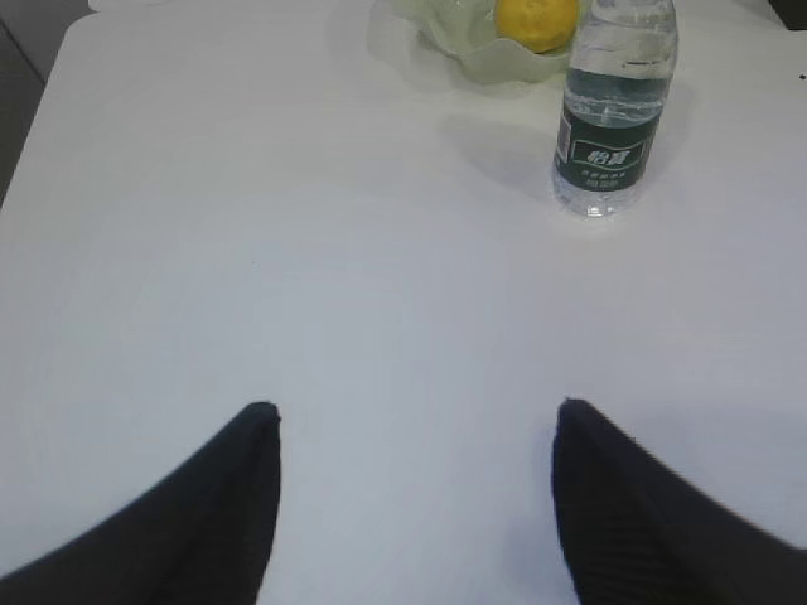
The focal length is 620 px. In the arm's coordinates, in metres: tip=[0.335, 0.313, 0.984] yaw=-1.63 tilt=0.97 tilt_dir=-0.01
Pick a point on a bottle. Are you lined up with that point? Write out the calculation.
Bottle: at (626, 38)
Spot straight below the gripper: (436, 604)
Offset right in the picture ≈ 0.104 m
Offset up in the picture ≈ 0.245 m
Picture right, in the arm's axes = (cos(yaw), sin(yaw)) = (cos(-1.63), sin(-1.63)) = (-0.059, -0.998)
Picture up, in the arm's axes = (-sin(yaw), cos(yaw)) = (0.998, -0.059)
Move = offset right · picture right + offset up · picture up = 0.104 · (-0.059, -0.998) + 0.245 · (0.998, -0.059) = (0.238, -0.118) m
New position = tip + move = (0.335, 0.313) + (0.238, -0.118) = (0.573, 0.195) m
Distance to move = √(0.238² + (-0.118)²) = 0.266 m
Lined up (within 0.02 m)? 0.266 ≥ 0.02, so no
